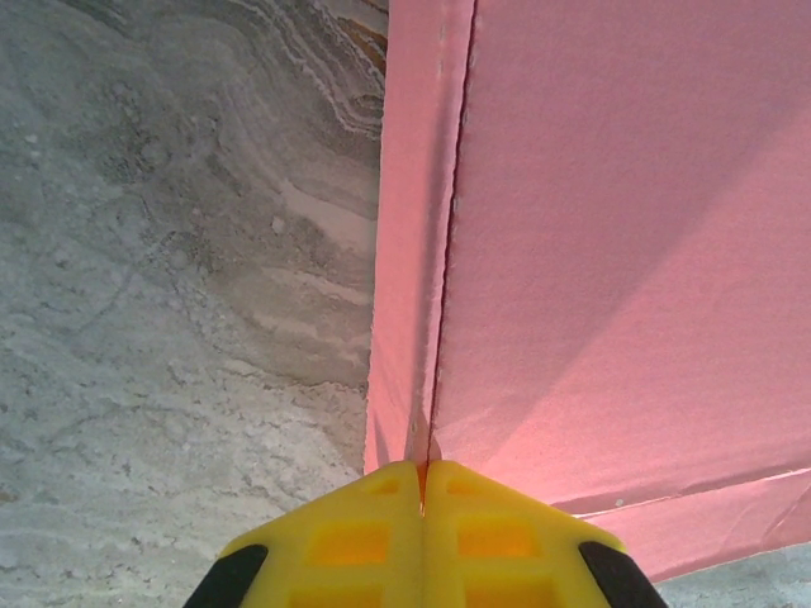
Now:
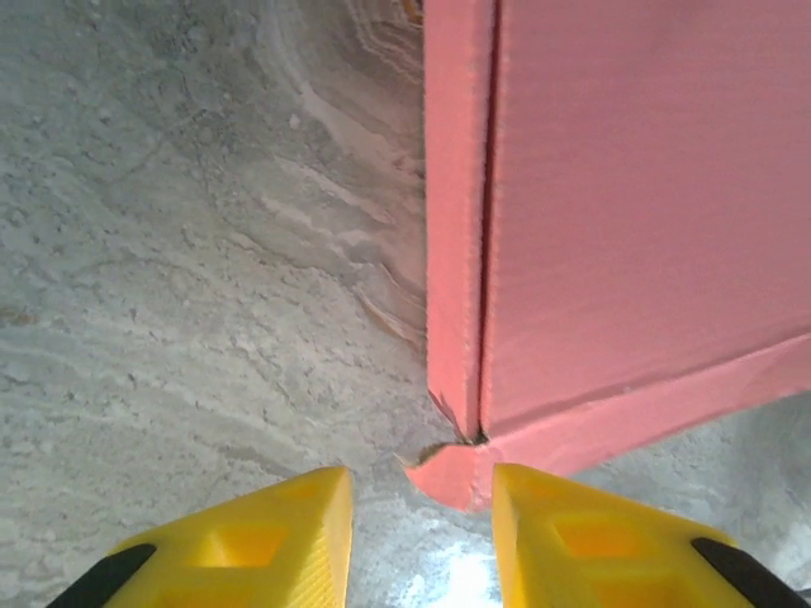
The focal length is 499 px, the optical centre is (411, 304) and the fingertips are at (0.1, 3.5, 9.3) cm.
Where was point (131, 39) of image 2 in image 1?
[78, 172]
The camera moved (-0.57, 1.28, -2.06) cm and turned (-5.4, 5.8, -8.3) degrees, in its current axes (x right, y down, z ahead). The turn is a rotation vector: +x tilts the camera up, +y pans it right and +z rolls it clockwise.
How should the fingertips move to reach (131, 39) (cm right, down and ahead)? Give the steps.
Same point in image 1: (78, 172)
Lens distortion: small
Without the rotation = (78, 172) rotated by (5.4, -5.8, 8.3) degrees = (15, 51)
Shift in x = 15 − 131 = -116 px
Pixels from centre = 15 − 411 = -396 px
Depth = (focal length × move right − pixels from centre × move ahead) ÷ shift = (499 × (-0.57) − (-396) × (-2.06)) ÷ (-116) = (-284.43 − 815.76) ÷ (-116) = -1100.19 ÷ (-116) = 9.5 cm
Right of the camera = (x − centre x) × depth ÷ focal length = (131 − 411) × 9.5 ÷ 499 = -5.3 cm
Down from the camera = (y − centre y) × depth ÷ focal length = (39 − 304) × 9.5 ÷ 499 = -5.0 cm
From the fingertips = (right, down, depth) − fingertips = (-5.3, -5.0, 9.5) − (0.1, 3.5, 9.3) = (-5.4, -8.5, 0.2) cm
Is that point where the fingertips would close? no
